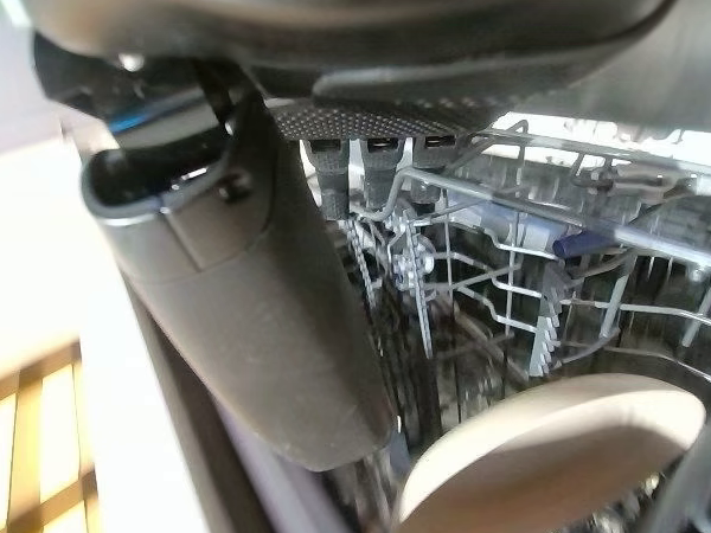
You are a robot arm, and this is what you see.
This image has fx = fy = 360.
Input: How far does the camera sit from the spot at pixel [324, 270]? Report lengths in inches.
Output: 2.6
Input: Taking depth into account, what's the distance between the spot at pixel [514, 97] and the spot at pixel [324, 270]? Report lengths in inches.
Output: 1.7
Input: For the log: distance between the spot at pixel [232, 308] and the spot at pixel [703, 156]? Report lengths in inches.
Output: 8.4
Input: For my depth test, please say which of the spot at pixel [593, 43] and the spot at pixel [439, 122] is the farther object.
Output: spot at pixel [439, 122]
Input: What's the distance to the spot at pixel [247, 416] from the camera position? Report lengths in inches.
Output: 3.0
Input: Estimate how far from the lens the spot at pixel [703, 156] is. Report lengths in inches.
Output: 6.4
Input: How far does the spot at pixel [593, 43] sit from the spot at pixel [247, 416]? Report lengths in inches.
Output: 3.5
